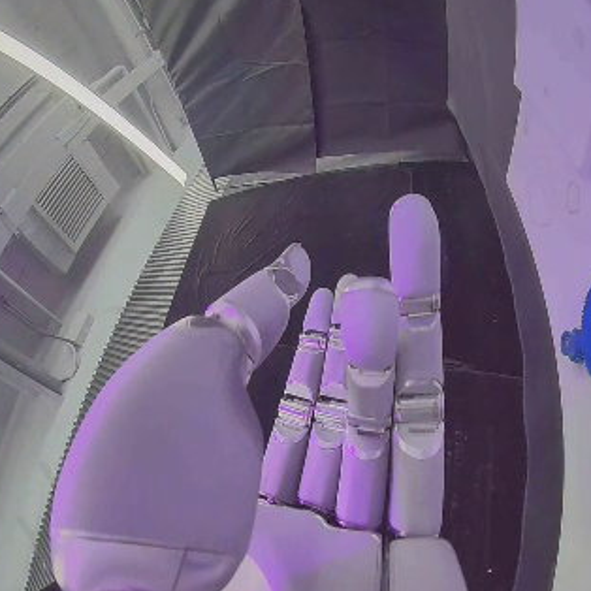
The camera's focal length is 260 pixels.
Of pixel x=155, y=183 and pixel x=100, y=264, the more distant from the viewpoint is pixel x=155, y=183.
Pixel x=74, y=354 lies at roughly 114 cm from the camera.
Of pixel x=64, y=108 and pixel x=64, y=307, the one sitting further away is pixel x=64, y=307.
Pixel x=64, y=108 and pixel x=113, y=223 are 82 cm apart.
